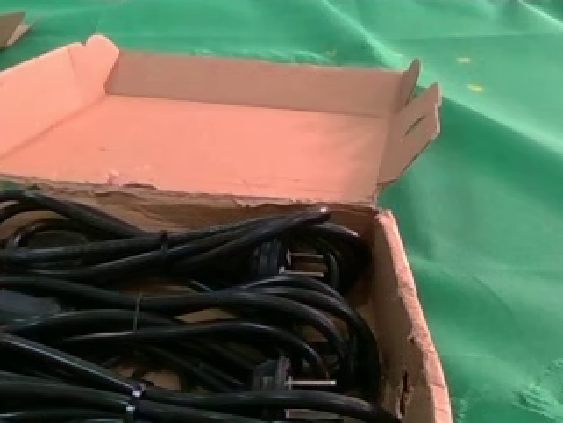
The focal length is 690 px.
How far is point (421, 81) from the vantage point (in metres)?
0.553

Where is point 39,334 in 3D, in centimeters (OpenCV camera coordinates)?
(-10.5, 5.3, 29.9)

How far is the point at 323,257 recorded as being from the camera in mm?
333

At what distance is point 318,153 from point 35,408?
0.238 m

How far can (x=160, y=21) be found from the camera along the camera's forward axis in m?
0.659

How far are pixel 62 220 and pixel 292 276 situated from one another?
129mm

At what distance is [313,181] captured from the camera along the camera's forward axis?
40.4cm

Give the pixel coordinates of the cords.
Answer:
(156, 355)

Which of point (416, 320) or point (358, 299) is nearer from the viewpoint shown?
point (416, 320)

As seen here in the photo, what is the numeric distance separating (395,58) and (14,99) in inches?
12.58

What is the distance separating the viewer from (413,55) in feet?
1.957

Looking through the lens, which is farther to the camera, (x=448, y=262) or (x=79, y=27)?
(x=79, y=27)

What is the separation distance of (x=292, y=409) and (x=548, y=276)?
0.586 feet

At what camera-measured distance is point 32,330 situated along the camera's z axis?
0.973ft

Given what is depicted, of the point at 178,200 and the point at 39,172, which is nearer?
the point at 178,200

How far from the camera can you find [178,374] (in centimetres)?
31.2

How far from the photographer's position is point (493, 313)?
13.75 inches

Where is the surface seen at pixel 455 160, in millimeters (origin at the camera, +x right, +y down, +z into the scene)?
(116, -34, 461)
